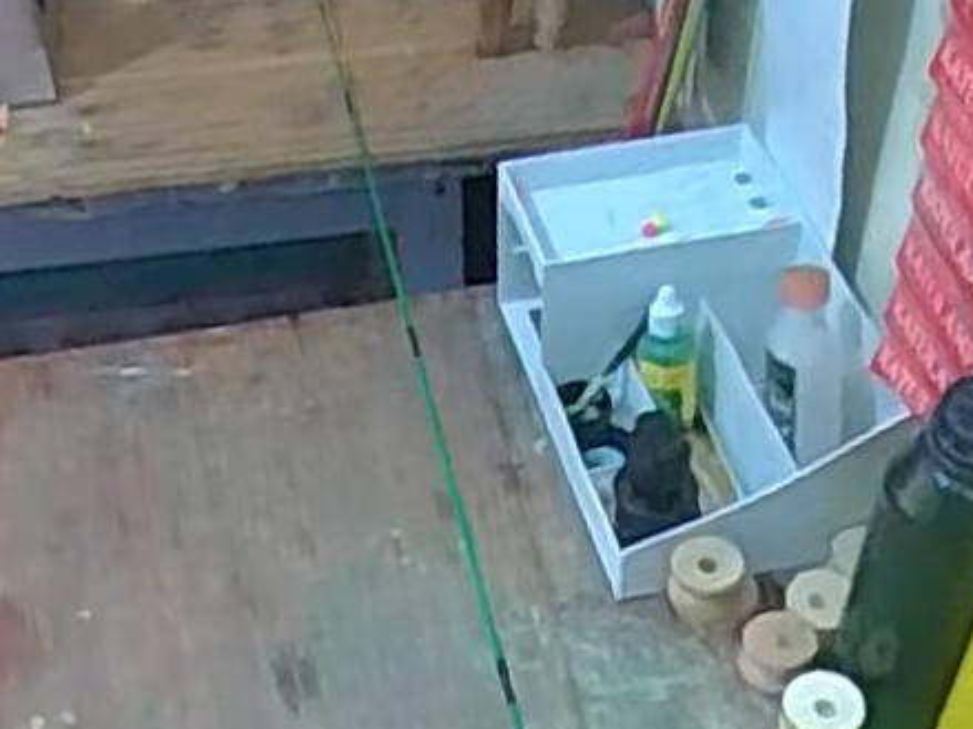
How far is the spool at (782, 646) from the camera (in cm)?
71.8
